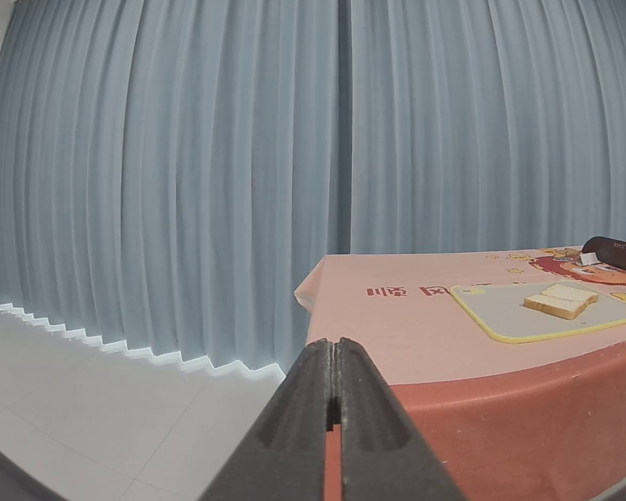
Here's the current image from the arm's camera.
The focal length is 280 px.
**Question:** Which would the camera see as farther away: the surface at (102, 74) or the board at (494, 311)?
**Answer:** the surface at (102, 74)

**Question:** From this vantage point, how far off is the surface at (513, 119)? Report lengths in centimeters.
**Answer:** roughly 109.7 cm

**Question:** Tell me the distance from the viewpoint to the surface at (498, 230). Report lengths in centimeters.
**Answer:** roughly 121.3 cm

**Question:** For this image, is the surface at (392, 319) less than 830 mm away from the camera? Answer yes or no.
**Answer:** yes

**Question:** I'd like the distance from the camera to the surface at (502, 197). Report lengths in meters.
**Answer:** roughly 1.183 m

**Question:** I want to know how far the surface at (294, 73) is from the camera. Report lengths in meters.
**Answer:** roughly 1.125 m

